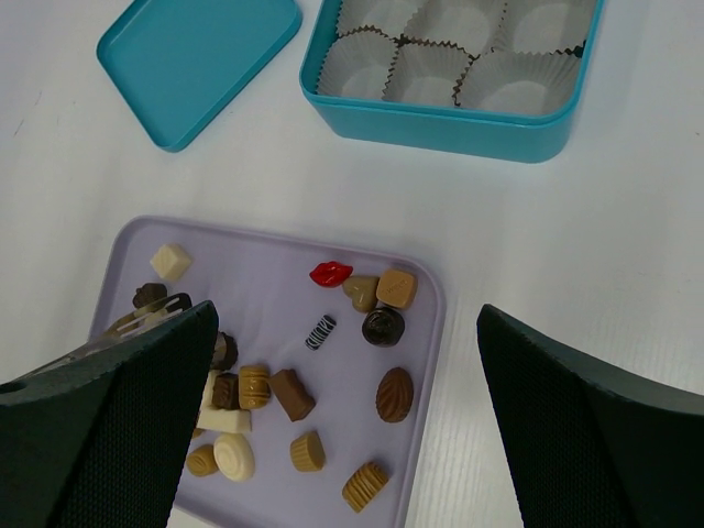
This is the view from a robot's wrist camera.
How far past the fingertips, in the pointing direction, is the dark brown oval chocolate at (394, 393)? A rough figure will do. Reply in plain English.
0.04m more.

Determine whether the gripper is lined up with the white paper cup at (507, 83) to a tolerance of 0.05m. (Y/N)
N

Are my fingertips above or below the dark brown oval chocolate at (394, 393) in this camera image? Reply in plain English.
In the camera image, the fingertips are above the dark brown oval chocolate at (394, 393).

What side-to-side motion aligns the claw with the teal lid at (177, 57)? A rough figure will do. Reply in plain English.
That's 0.18m to the left.

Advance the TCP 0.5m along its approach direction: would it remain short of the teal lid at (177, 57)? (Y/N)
N

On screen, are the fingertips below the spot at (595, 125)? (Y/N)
Y.

